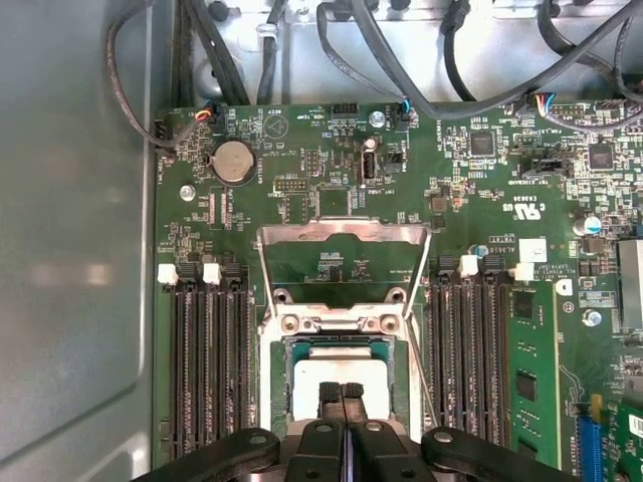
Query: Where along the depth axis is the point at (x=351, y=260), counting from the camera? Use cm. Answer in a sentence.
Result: The point at (x=351, y=260) is at a depth of 19.4 centimetres.
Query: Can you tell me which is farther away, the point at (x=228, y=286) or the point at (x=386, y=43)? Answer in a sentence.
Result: Between the point at (x=228, y=286) and the point at (x=386, y=43), the greater distance from the camera belongs to the point at (x=228, y=286).
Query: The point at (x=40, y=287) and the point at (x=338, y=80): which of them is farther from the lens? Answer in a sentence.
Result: Measured from the camera, the farther of the point at (x=40, y=287) and the point at (x=338, y=80) is the point at (x=338, y=80).
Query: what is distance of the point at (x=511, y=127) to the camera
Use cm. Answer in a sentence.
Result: Along the camera's viewing axis, the point at (x=511, y=127) is 19.7 centimetres out.
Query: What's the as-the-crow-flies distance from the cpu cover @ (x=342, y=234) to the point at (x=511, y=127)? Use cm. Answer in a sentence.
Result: From the cpu cover @ (x=342, y=234) to the point at (x=511, y=127) it is 10.0 centimetres.
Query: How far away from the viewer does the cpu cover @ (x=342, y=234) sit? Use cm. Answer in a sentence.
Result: The distance between the camera and the cpu cover @ (x=342, y=234) comes out to 19.5 centimetres.
